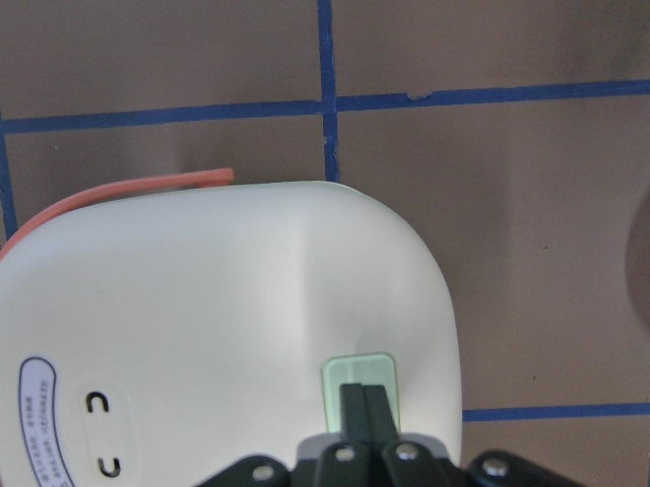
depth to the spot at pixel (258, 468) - 10 cm
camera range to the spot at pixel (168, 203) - 18 cm
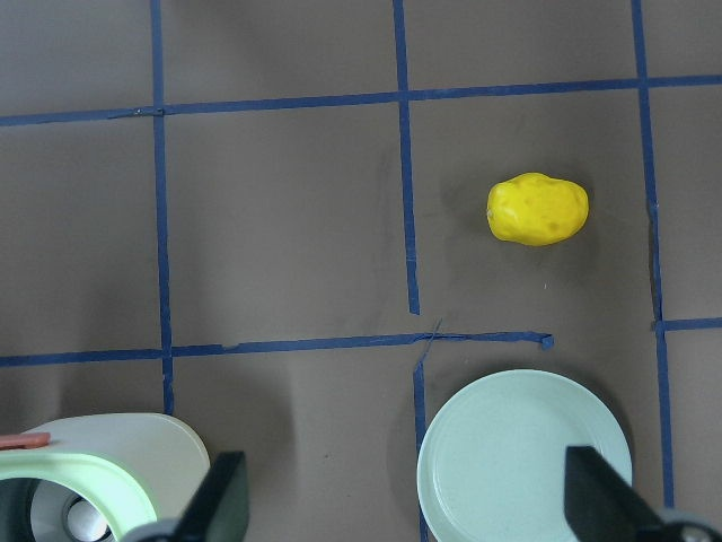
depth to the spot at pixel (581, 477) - 14 cm
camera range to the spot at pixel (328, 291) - 51 cm
